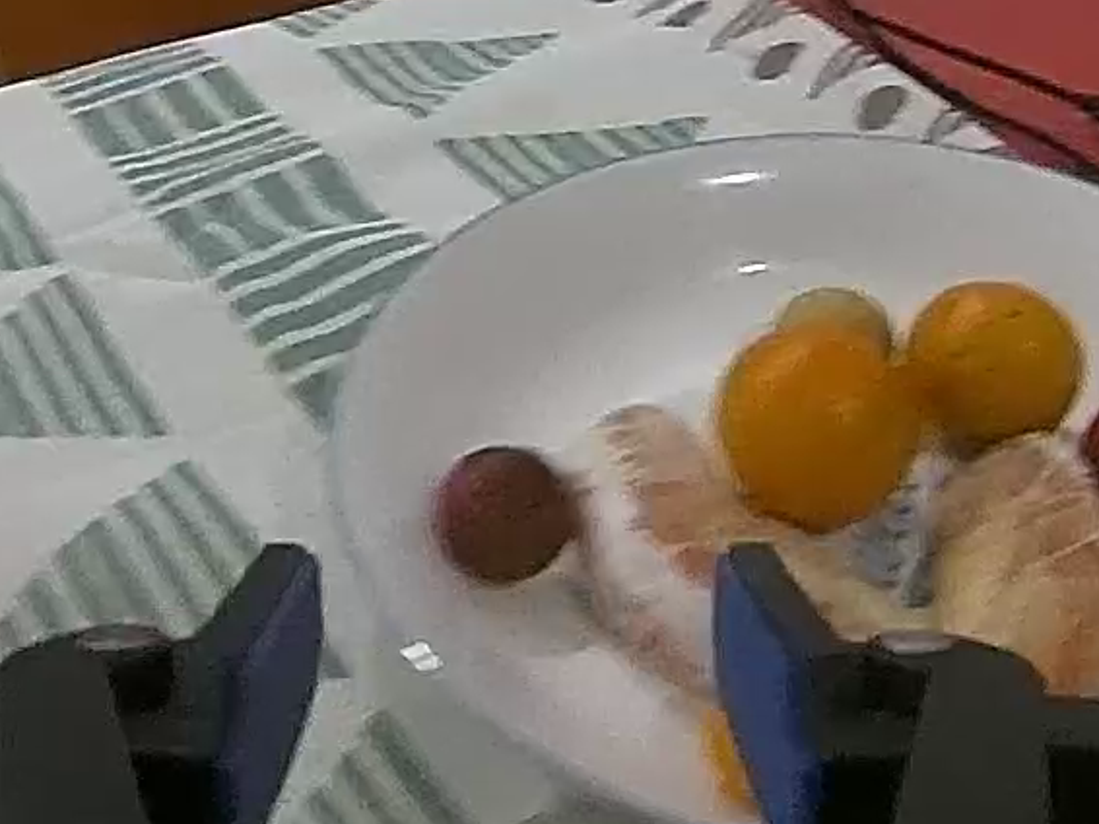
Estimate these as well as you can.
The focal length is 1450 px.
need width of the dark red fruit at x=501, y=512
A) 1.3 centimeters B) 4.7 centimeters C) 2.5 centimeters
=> C)
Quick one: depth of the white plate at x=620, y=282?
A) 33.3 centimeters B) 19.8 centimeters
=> A)
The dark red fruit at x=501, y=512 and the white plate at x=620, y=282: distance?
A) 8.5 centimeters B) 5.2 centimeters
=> A)
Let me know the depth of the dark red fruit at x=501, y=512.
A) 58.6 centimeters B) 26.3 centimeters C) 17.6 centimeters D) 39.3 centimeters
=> B)
